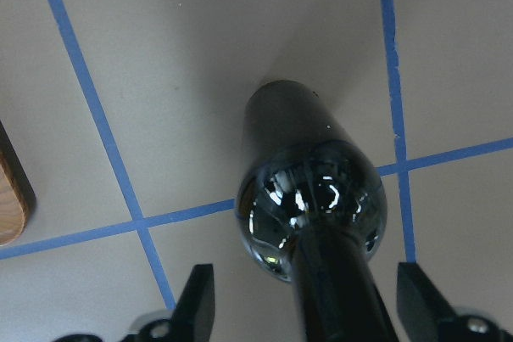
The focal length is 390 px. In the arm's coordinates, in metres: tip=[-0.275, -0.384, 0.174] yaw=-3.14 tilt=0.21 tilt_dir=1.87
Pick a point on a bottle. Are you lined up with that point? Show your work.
Bottle: pixel (309, 207)
Spot straight below the gripper: (275, 141)
Error right in the image ≈ 0.004 m
Error up in the image ≈ 0.027 m (measured in the arm's xy plane; from this camera angle, the point appears below the landing spot)
Image right, in the arm's axes = (cos(yaw), sin(yaw)) = (cos(-3.14), sin(-3.14)) = (-1.000, -0.002)
Image up, in the arm's axes = (-sin(yaw), cos(yaw)) = (0.002, -1.000)
Move = error right · image right + error up · image up = 0.004 · (-1.000, -0.002) + 0.027 · (0.002, -1.000) = (-0.004, -0.027) m
Goal = tip + move = (-0.275, -0.384) + (-0.004, -0.027) = (-0.279, -0.411) m
Length of the move = √((-0.004)² + (-0.027)²) = 0.027 m
Lined up (within 0.02 m)? 0.027 ≥ 0.02, so no
